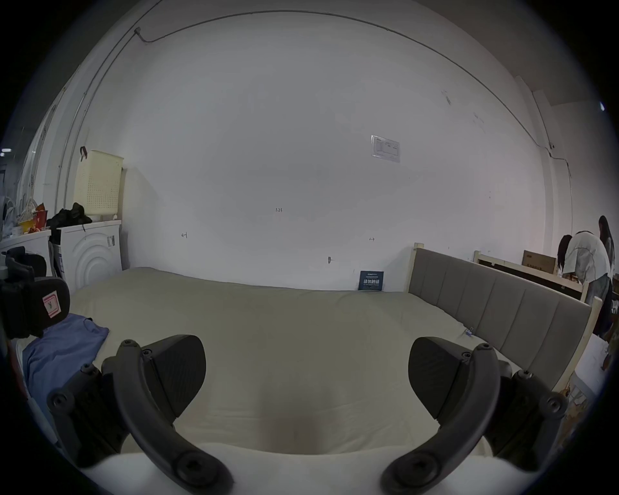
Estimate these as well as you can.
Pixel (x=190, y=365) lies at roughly 65 mm from the camera.
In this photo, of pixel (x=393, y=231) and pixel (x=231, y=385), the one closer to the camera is pixel (x=231, y=385).
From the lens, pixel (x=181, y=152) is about 948 mm away.
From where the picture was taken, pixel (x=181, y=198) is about 1005 mm away.
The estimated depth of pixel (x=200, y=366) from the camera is 72 mm.
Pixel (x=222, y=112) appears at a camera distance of 931 mm.
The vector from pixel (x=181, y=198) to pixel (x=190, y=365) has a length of 1291 mm.
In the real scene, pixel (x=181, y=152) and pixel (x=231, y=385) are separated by 1352 mm, point to point.
